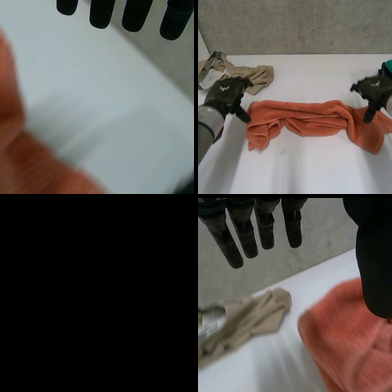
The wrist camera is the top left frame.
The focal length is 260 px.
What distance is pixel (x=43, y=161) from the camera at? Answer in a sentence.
The range from the camera to pixel (x=43, y=161) is 26.2cm.
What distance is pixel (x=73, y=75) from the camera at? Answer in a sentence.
The range from the camera to pixel (x=73, y=75) is 40.9cm.
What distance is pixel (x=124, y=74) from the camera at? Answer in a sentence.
The range from the camera to pixel (x=124, y=74) is 53.5cm.
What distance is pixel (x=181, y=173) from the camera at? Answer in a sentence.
The range from the camera to pixel (x=181, y=173) is 41.2cm.
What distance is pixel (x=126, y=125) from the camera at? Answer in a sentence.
The range from the camera to pixel (x=126, y=125) is 40.6cm.
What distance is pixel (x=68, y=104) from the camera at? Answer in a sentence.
The range from the camera to pixel (x=68, y=104) is 35.2cm.
